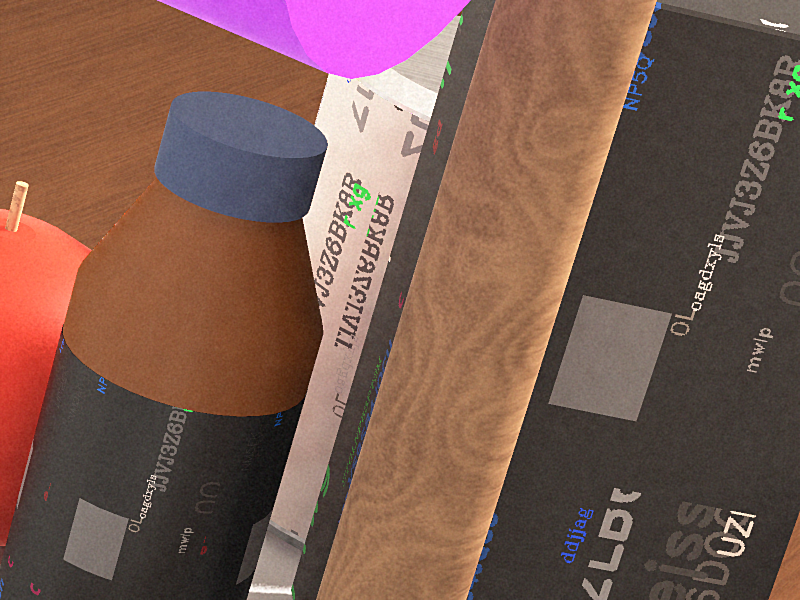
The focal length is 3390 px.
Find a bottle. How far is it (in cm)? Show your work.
Pixel: (178, 371)
Edge pixels: (61, 331), (305, 396)
Apparent span = √((305 - 61)² + (396 - 331)²) = 253 px
Actual span ≈ 4.8 cm
Depth = focal length × actual span / apparent span = 3390 × 4.8 / 253 = 64.3 cm
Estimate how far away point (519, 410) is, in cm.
56.2
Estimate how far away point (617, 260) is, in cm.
60.1
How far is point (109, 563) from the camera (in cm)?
63.4
